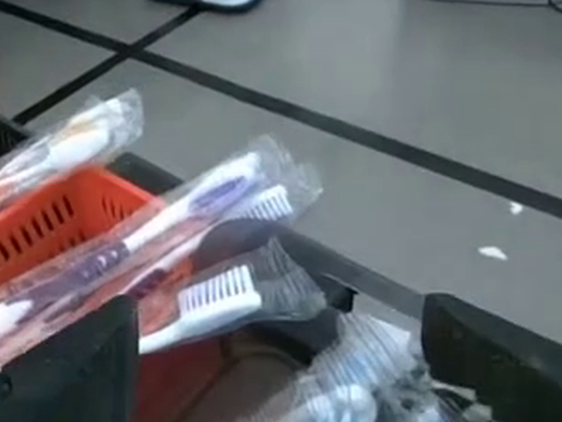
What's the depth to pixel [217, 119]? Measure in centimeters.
184.4 centimeters
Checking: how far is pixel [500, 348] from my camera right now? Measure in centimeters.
8.4 centimeters
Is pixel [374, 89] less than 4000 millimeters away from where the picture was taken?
Yes
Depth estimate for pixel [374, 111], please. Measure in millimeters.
1860 millimeters
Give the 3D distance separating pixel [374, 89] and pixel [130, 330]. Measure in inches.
75.6 inches
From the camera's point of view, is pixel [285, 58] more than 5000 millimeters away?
No
